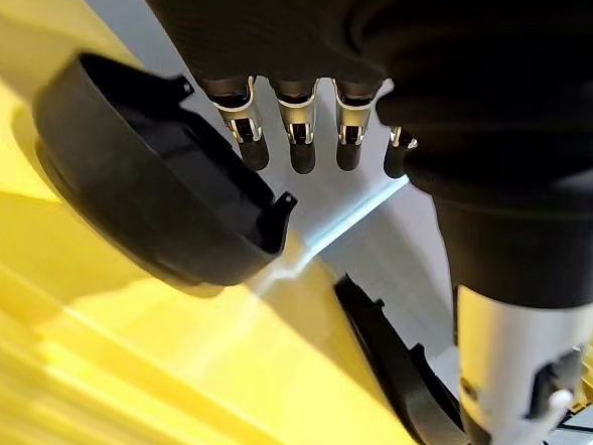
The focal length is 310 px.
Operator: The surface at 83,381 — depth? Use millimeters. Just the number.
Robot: 109
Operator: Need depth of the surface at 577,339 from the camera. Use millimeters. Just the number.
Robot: 60
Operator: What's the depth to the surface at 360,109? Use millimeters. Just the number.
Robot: 160
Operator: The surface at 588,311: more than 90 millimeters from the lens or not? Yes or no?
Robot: no
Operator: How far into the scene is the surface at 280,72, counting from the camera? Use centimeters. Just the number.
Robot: 9
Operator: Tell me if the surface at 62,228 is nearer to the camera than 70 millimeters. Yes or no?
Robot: no
